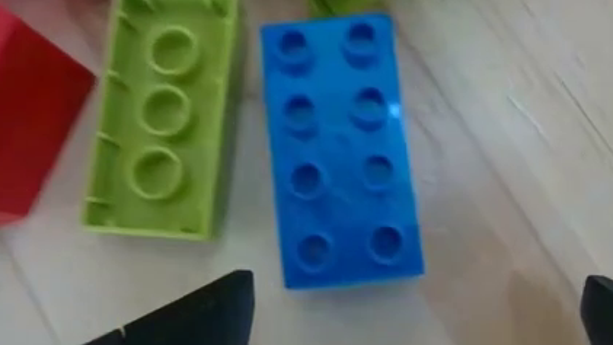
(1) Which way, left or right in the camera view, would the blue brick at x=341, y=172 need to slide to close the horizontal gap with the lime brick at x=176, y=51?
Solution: Left
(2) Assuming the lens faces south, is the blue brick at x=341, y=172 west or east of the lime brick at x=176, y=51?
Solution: West
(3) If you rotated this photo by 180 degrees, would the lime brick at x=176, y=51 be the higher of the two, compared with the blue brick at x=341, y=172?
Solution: No
